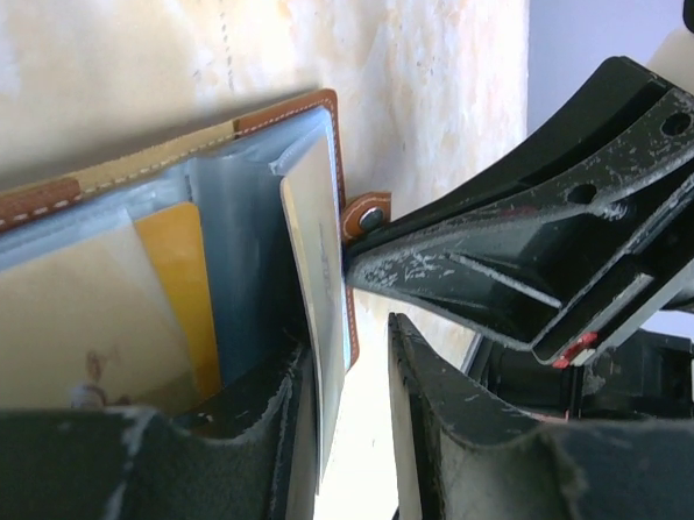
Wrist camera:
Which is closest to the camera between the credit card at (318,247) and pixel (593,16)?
credit card at (318,247)
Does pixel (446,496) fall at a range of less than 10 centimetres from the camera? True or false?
True
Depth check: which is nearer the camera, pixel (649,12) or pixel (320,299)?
pixel (320,299)
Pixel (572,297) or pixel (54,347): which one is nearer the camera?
pixel (54,347)
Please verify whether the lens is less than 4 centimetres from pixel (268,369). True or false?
False
